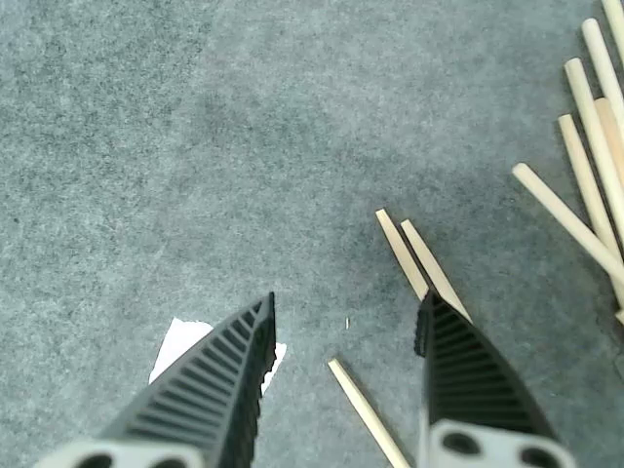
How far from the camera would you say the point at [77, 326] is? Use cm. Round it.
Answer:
From where the picture was taken, the point at [77, 326] is about 20 centimeters away.
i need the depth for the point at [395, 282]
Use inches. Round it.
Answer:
The camera is separated from the point at [395, 282] by 7 inches.
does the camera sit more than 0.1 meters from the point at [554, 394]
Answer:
Yes.
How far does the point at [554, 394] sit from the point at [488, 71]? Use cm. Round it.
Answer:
The point at [554, 394] lies at a distance from the point at [488, 71] of about 13 centimeters.
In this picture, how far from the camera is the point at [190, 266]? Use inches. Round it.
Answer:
The estimated depth of the point at [190, 266] from the camera is 8 inches.
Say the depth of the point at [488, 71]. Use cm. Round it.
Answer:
The range from the camera to the point at [488, 71] is 18 centimeters.
